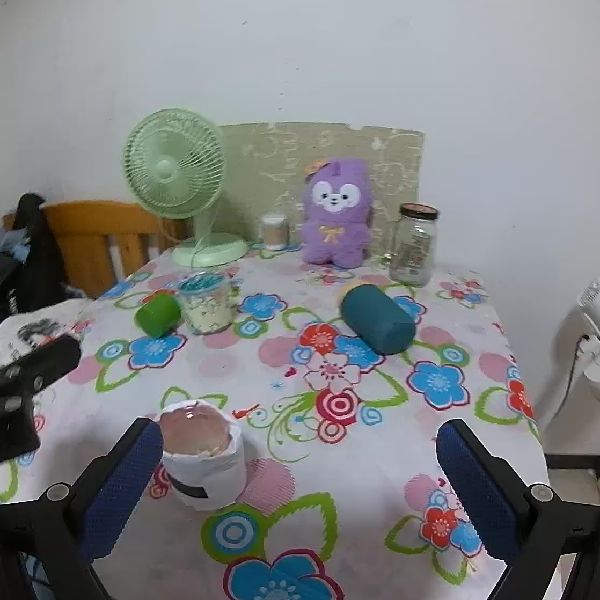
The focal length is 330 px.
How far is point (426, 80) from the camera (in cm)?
48.5
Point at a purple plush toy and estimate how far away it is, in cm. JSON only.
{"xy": [335, 233], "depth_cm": 60.9}
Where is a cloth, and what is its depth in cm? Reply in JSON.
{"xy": [350, 541], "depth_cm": 21.7}
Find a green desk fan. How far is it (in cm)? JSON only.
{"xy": [174, 166], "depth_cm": 50.2}
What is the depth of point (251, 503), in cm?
24.7
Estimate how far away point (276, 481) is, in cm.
26.6
